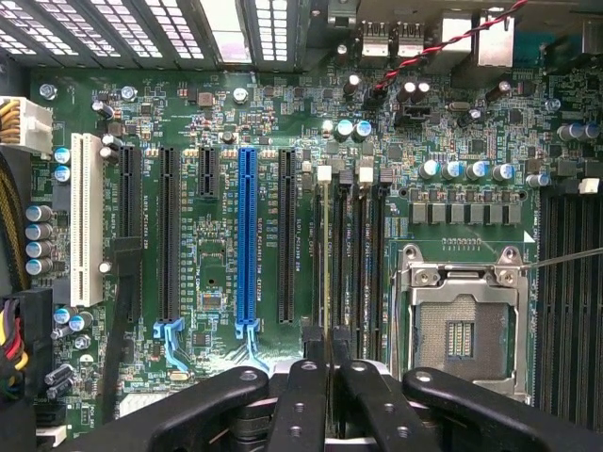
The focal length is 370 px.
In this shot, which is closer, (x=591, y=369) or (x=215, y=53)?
(x=215, y=53)

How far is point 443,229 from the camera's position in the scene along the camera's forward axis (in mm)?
203

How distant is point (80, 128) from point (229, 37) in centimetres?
9.6

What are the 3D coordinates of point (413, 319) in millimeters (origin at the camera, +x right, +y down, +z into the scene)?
(61, 49, 201)

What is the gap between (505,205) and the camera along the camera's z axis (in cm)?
20.0

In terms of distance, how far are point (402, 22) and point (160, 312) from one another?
0.191m

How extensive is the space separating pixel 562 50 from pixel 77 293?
28.0 cm

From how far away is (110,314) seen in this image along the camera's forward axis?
0.199m

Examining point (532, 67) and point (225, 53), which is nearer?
point (225, 53)

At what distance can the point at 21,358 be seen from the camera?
156 mm

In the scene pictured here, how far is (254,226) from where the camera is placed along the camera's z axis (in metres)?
0.194

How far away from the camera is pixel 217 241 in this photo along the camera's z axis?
7.87 inches

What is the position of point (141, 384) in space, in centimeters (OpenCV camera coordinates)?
(-8.6, 8.4, 20.0)

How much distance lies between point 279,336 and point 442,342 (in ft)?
0.293

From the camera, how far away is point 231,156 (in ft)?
0.653

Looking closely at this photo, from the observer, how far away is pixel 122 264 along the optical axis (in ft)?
0.575

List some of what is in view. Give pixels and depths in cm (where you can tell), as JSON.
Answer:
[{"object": "green motherboard", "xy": [218, 140], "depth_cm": 19.9}, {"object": "open CPU socket", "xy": [461, 334], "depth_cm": 20.3}, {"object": "ram", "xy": [326, 255]}]
